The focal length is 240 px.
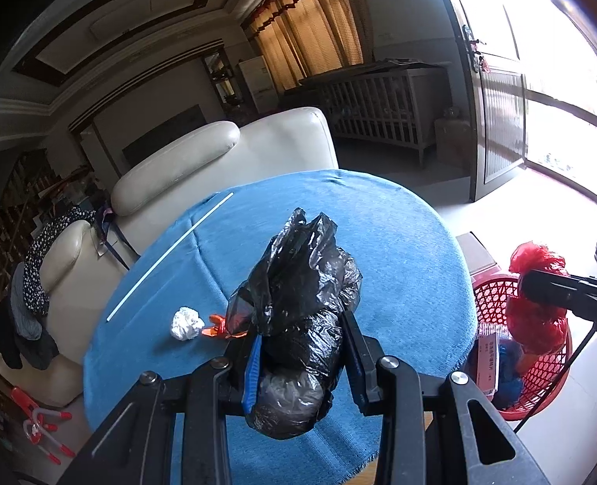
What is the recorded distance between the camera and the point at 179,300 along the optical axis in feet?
1.394

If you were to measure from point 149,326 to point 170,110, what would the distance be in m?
4.496

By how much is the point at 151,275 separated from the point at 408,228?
24.26 inches

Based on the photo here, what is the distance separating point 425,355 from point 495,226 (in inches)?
50.37

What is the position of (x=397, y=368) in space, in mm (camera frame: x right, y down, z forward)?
(35, 44, 70)

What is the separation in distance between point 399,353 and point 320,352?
0.190 metres

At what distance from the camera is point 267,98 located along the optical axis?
12.758 ft

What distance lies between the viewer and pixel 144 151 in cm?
345.4

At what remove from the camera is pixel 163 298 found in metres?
0.448

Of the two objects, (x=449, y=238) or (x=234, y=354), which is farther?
(x=449, y=238)

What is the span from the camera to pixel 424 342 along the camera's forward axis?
0.740 ft

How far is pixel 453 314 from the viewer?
23.5 cm

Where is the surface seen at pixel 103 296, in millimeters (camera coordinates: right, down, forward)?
(-778, 199, 700)

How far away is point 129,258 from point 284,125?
0.754m

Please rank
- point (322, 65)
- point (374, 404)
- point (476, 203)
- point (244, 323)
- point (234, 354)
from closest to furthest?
point (374, 404) → point (234, 354) → point (244, 323) → point (476, 203) → point (322, 65)

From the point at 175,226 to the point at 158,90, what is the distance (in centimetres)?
425.8

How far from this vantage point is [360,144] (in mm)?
2467

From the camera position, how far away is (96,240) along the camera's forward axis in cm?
64.6

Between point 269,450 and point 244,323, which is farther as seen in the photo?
point 269,450

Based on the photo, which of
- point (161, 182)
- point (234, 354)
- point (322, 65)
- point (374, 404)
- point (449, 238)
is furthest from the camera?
point (322, 65)

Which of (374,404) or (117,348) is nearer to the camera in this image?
(374,404)

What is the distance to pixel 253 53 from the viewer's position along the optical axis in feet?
11.652

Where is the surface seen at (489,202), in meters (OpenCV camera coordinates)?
(1.226, -0.282, 1.165)
